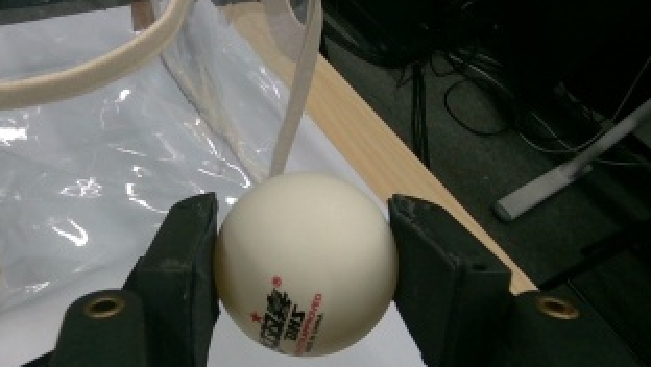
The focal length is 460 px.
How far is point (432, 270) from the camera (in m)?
0.074
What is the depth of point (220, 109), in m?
0.423
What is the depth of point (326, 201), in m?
0.077
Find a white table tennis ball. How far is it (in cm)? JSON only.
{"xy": [305, 249], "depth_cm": 7.1}
